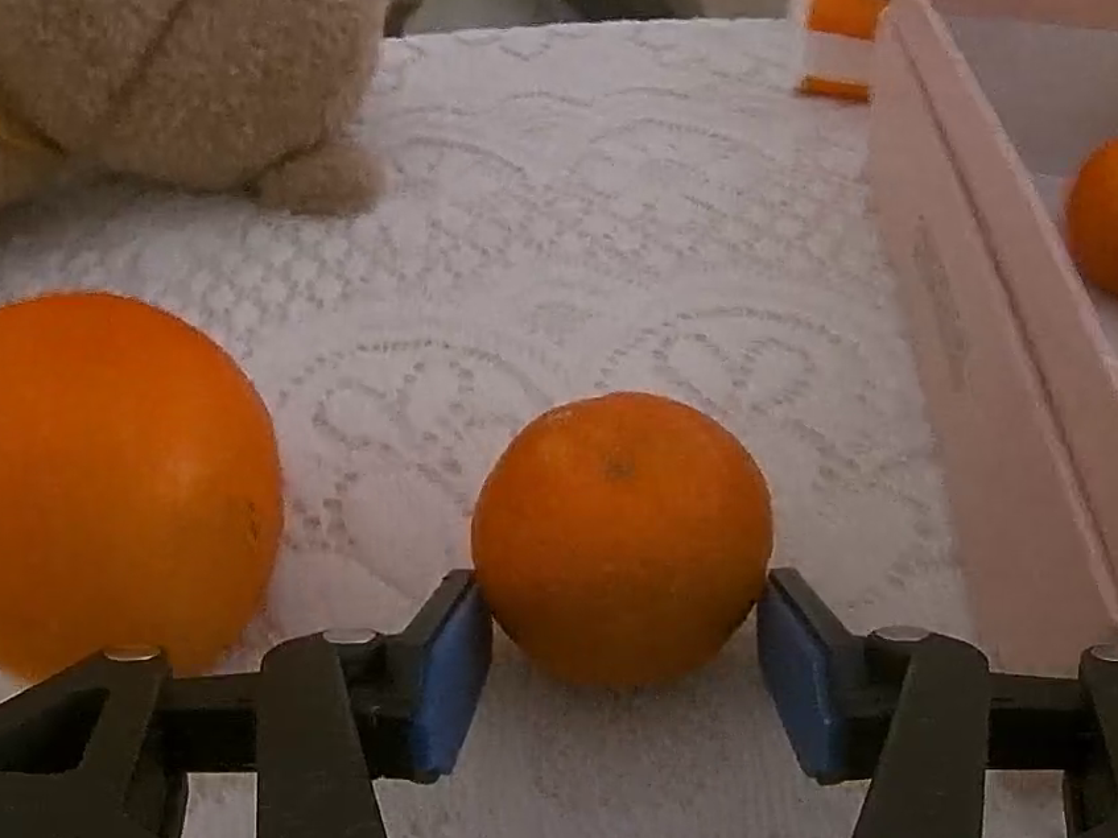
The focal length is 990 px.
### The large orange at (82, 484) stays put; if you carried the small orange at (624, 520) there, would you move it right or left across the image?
Left

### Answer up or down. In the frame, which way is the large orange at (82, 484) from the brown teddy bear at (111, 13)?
Down

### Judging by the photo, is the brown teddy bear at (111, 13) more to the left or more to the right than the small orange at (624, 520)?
Left

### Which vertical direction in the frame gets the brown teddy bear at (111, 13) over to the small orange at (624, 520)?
Down

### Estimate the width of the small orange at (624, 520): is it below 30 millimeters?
No

